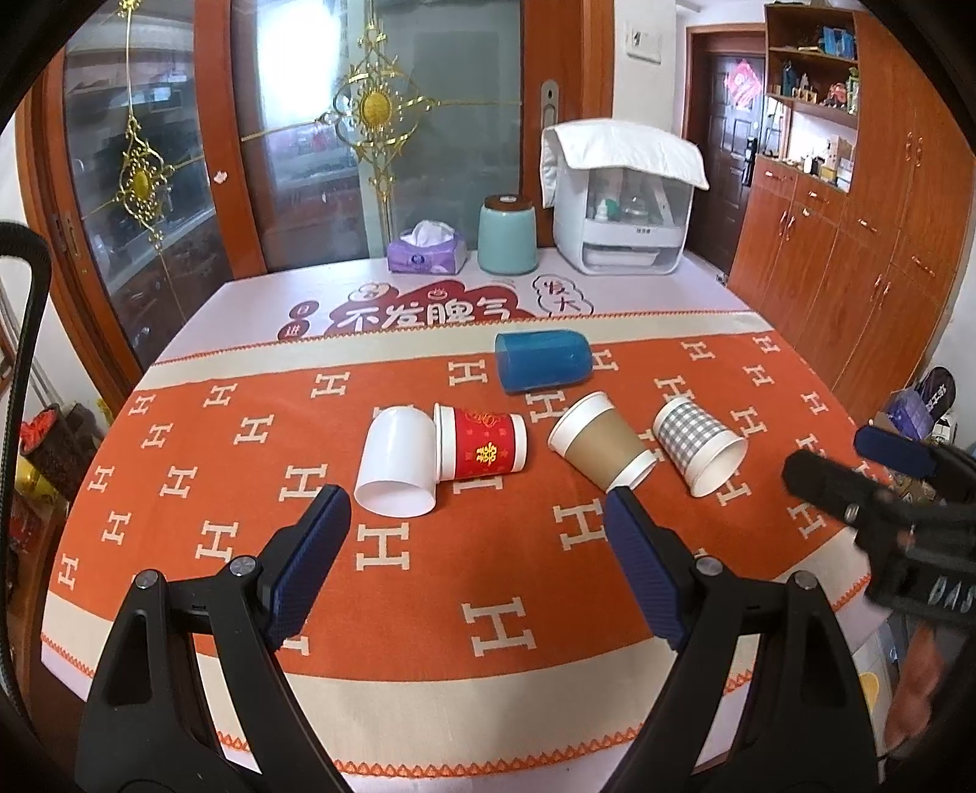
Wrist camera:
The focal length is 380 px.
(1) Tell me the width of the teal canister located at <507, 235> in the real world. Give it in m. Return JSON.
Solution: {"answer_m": 0.107}
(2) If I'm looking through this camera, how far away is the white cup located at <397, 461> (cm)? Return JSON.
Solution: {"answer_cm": 29.2}
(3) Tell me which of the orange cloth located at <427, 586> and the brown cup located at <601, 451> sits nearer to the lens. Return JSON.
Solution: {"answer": "orange cloth"}
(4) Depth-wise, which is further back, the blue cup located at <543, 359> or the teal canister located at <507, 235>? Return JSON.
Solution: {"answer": "teal canister"}
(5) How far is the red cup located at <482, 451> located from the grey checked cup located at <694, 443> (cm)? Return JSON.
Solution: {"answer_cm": 19.5}
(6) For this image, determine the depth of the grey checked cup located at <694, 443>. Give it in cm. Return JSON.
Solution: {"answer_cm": 30.0}
